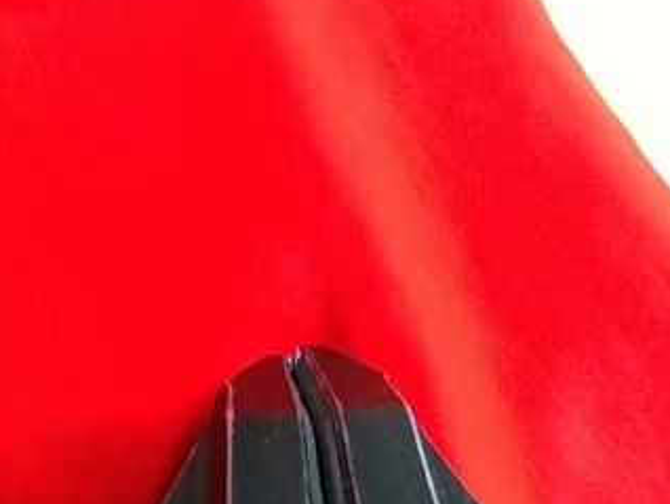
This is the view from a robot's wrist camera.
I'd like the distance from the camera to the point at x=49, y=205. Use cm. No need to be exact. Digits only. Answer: 10
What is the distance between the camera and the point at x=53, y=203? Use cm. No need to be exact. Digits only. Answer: 10
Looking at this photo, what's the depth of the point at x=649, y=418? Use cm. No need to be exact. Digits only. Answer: 10
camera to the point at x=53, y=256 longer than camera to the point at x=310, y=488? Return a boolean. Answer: True
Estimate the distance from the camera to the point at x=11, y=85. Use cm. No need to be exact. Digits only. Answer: 10
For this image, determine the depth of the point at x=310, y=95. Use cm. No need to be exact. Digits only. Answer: 11
